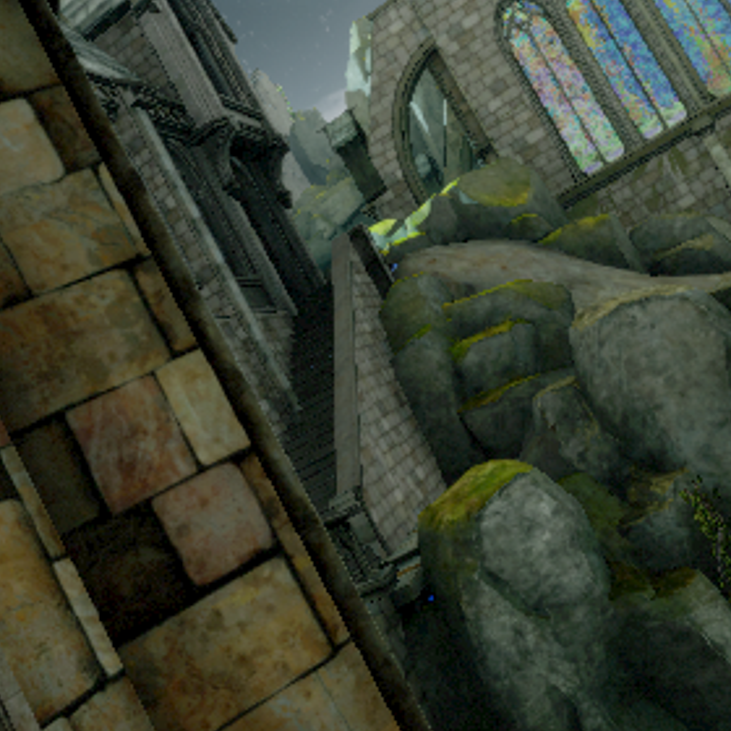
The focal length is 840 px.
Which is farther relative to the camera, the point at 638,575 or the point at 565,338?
the point at 565,338

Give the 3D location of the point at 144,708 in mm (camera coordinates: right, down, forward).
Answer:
(-828, 1276, 3083)

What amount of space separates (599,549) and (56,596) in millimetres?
11759

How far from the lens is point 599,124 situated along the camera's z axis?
6783 centimetres

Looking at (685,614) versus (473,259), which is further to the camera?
(473,259)

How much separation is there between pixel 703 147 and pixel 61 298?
2785 centimetres

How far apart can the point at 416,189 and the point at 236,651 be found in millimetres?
28362

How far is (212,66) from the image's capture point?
26209 mm

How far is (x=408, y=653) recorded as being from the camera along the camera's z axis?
12847 mm

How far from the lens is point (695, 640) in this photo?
40.2 feet

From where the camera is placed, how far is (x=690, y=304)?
14342 millimetres

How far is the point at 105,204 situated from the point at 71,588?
1586 mm

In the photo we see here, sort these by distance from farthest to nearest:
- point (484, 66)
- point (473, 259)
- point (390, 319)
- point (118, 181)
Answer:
point (484, 66) → point (473, 259) → point (390, 319) → point (118, 181)

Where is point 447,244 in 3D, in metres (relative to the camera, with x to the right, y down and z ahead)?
(2.46, -3.74, 25.77)

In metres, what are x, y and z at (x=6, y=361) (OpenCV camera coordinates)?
(-1.41, -0.02, 3.20)

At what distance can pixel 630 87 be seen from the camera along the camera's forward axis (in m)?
65.8

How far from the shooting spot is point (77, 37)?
23.2 meters

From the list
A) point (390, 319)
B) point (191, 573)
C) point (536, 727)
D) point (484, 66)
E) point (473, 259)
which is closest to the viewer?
point (191, 573)

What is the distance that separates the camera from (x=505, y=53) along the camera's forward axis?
95.7ft

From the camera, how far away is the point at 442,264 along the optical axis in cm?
2363

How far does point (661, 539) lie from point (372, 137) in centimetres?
2115

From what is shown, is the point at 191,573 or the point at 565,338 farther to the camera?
the point at 565,338

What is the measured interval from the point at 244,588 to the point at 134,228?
1.58 meters
